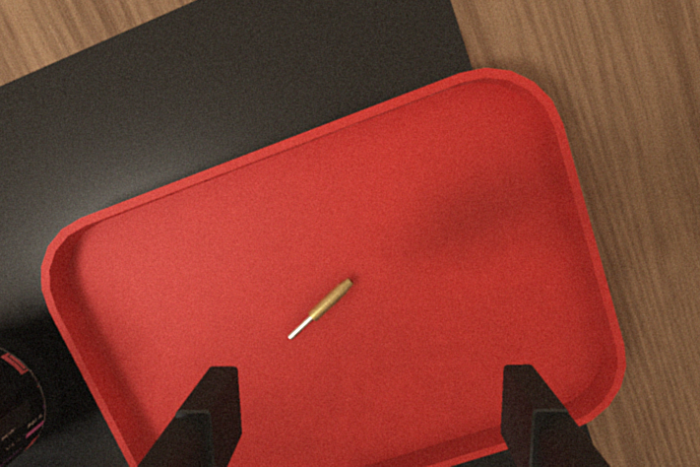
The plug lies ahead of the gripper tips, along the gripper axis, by 9.4 cm.
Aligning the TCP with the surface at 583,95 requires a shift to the right.
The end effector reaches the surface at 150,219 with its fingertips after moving 11.5 cm left, 4.0 cm up and 10.1 cm forward.
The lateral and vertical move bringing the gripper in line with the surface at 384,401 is 0.9 cm right and 6.3 cm down.
